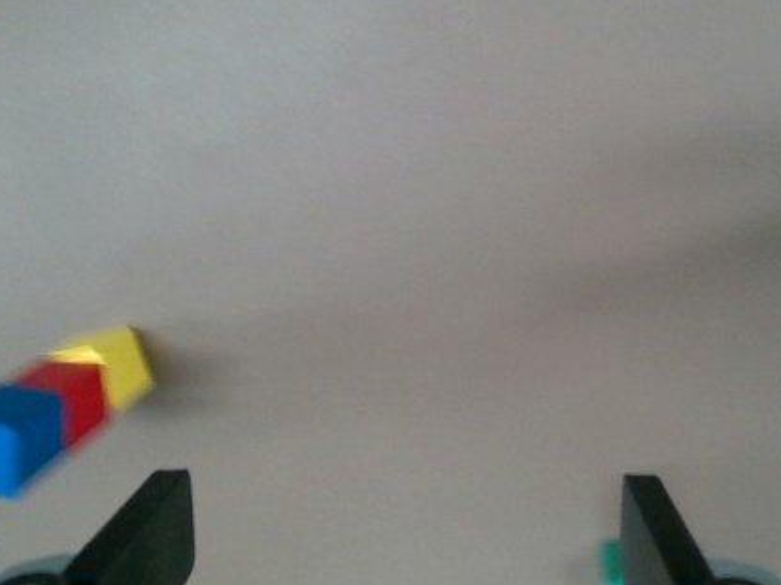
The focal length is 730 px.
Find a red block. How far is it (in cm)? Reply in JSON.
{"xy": [70, 380], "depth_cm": 50.1}
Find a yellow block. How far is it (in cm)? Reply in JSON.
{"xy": [116, 348], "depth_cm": 55.3}
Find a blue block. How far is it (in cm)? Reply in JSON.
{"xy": [2, 433], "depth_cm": 43.8}
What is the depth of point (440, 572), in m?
0.59
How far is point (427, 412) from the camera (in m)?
0.56
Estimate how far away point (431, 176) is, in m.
0.52
